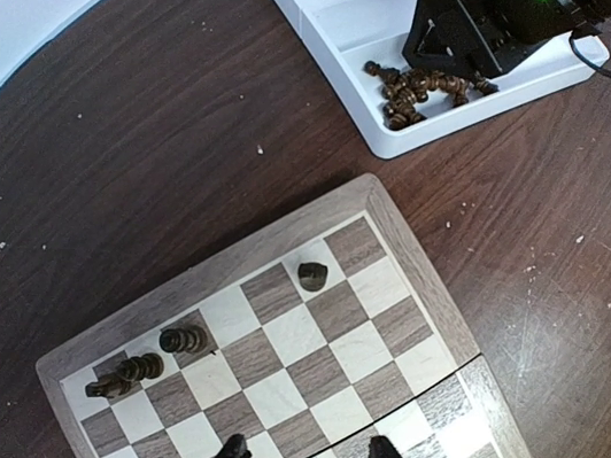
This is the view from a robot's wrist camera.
depth at the spot at pixel (209, 203) ... 28.2 centimetres
farther from camera (the spot at pixel (275, 286) vs the spot at pixel (121, 66)) ... The spot at pixel (121, 66)
distance camera to the spot at pixel (477, 254) ... 26.8 centimetres
